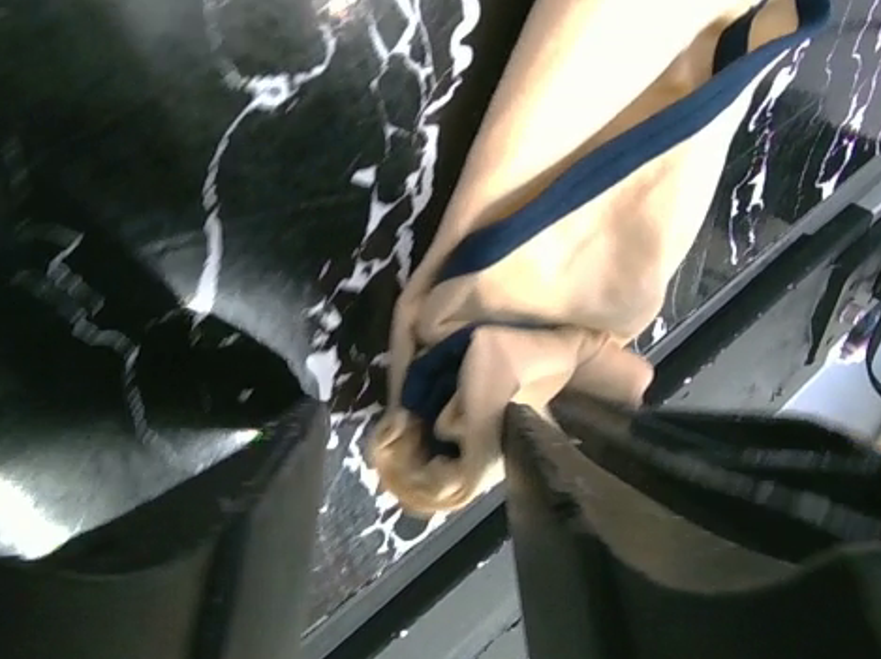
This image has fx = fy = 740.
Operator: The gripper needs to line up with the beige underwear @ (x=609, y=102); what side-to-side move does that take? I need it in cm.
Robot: right: 3.7 centimeters
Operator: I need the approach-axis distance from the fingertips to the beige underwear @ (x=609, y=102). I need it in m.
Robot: 0.039 meters
